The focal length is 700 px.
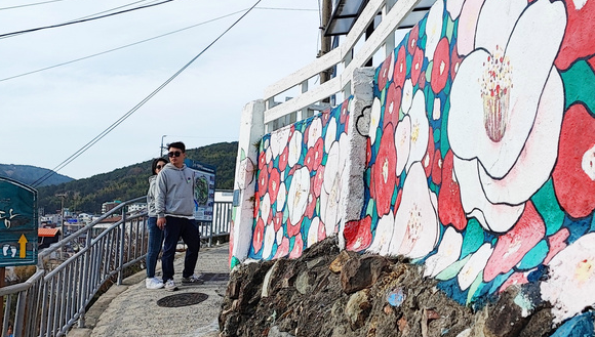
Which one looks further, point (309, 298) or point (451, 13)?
point (309, 298)

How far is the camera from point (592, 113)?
2.65m

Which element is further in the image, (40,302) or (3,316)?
(40,302)

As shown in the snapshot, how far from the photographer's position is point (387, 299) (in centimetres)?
386

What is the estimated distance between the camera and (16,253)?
4448 mm

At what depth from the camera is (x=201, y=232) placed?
13.8 m

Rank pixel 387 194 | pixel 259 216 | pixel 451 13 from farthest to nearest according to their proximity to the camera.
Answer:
1. pixel 259 216
2. pixel 387 194
3. pixel 451 13

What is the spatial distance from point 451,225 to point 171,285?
16.4ft

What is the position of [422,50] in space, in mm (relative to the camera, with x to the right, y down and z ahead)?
(835, -789, 4566)

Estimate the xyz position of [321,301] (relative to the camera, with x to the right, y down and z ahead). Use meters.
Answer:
(0.17, 0.88, 4.70)

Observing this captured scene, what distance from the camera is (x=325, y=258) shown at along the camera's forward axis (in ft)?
17.5

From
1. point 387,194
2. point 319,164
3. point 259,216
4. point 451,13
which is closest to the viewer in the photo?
point 451,13

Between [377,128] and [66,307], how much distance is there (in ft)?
11.0

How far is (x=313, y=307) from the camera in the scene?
4.72 m

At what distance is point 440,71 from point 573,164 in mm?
1603

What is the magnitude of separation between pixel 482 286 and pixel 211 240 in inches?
439

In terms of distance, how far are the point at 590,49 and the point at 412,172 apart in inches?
76.3

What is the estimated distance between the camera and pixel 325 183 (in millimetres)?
6384

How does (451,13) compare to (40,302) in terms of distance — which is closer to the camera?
(451,13)

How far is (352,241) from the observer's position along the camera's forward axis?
205 inches

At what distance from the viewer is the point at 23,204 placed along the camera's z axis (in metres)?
4.55

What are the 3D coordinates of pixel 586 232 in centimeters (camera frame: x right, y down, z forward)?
(112, 25, 263)

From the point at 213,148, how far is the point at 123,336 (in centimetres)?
4160
